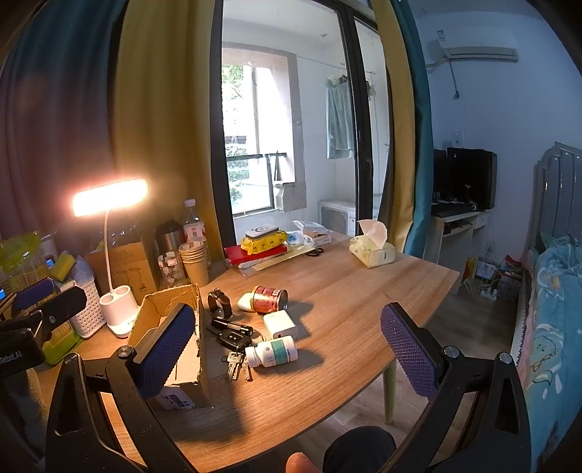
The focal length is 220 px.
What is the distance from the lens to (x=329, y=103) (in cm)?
183.1

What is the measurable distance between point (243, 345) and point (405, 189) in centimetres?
110.6

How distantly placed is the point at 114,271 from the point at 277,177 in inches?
92.68

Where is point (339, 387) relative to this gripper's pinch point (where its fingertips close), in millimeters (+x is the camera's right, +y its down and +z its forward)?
(74, 179, 136)

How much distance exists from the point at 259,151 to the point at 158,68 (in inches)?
79.67

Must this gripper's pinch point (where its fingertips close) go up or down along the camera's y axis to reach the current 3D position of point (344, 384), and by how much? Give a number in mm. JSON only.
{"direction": "down", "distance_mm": 176}

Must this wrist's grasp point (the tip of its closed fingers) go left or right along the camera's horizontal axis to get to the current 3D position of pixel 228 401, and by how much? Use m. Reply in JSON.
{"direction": "left", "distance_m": 0.085}

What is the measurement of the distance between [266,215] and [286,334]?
2.17m

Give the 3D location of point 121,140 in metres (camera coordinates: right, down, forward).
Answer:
(-0.421, -0.247, 0.417)

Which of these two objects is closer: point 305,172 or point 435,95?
point 435,95

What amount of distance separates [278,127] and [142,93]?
6.990 ft

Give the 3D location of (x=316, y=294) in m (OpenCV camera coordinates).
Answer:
(0.067, 0.130, 0.500)

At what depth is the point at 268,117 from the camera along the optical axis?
2.28 m

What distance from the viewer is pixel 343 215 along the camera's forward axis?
2448 mm

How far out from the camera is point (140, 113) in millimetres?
461

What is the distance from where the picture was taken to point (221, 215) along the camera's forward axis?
77.7 centimetres

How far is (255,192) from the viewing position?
2624 mm

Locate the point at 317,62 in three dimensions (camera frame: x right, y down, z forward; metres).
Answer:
(0.368, -2.162, 2.123)

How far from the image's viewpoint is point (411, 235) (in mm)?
1072

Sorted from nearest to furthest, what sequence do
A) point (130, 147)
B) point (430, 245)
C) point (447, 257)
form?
point (130, 147), point (430, 245), point (447, 257)

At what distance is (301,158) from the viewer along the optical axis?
2.47 meters

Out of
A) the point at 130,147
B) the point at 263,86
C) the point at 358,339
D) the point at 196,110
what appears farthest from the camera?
the point at 263,86

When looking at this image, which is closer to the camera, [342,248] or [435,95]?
[342,248]

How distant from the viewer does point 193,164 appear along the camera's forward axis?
58.0 cm

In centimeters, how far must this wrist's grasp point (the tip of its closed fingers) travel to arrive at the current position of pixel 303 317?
32.6

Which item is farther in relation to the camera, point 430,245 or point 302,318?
point 430,245

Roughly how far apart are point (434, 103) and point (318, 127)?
1388 mm
